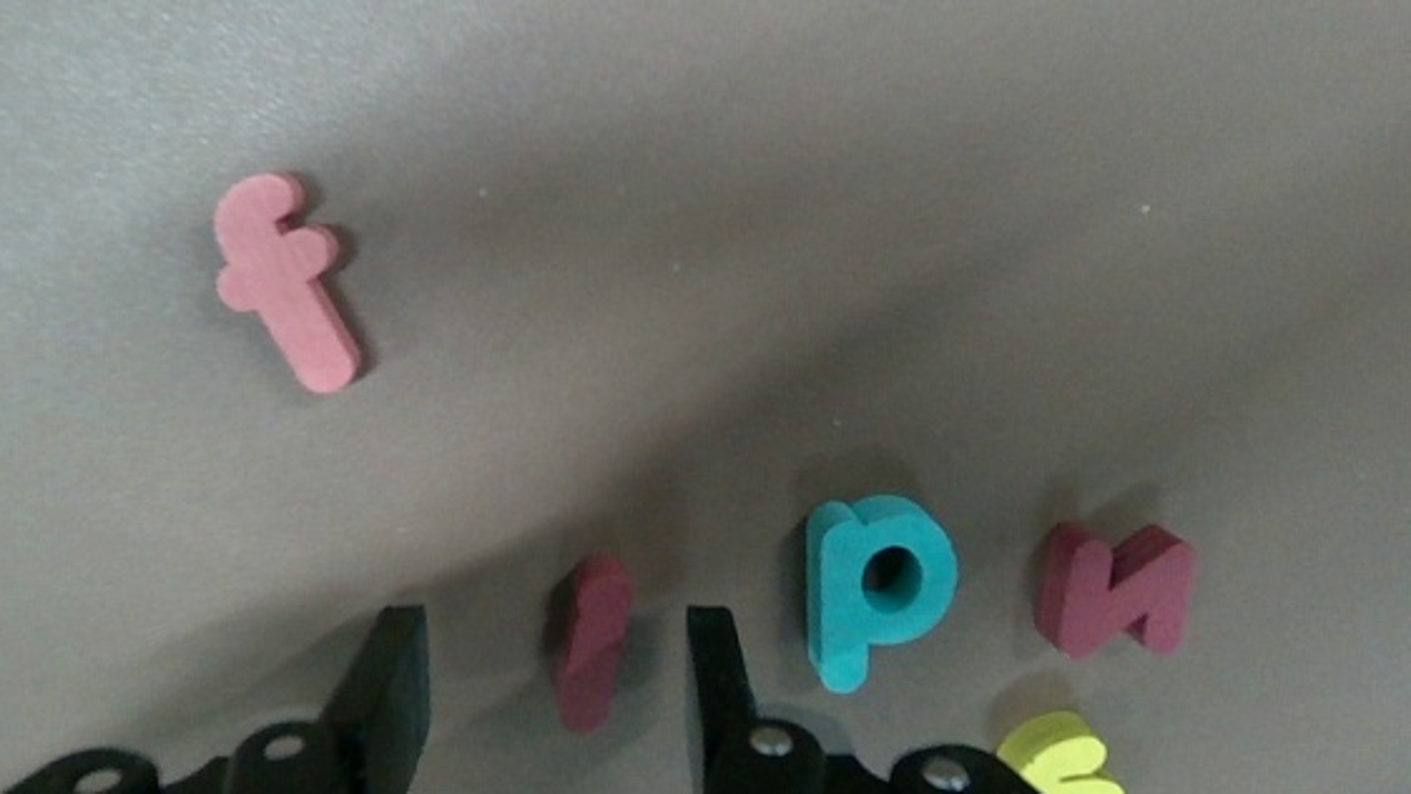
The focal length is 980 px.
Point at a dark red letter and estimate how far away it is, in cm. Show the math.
Location: (1113, 589)
Endpoints: (1038, 589), (1191, 594)
Size in the image = √((1191 − 1038)² + (594 − 589)²) = 153 px
True size ≈ 2.7 cm
Depth = focal length × true size ÷ size in the image = 980 × 2.7 ÷ 153 = 17.3 cm
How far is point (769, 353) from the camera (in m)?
0.16
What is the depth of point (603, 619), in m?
0.16
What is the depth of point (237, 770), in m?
0.11
